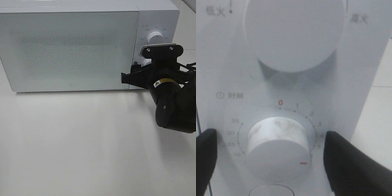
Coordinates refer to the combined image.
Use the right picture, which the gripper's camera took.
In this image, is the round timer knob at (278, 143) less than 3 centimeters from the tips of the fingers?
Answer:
yes
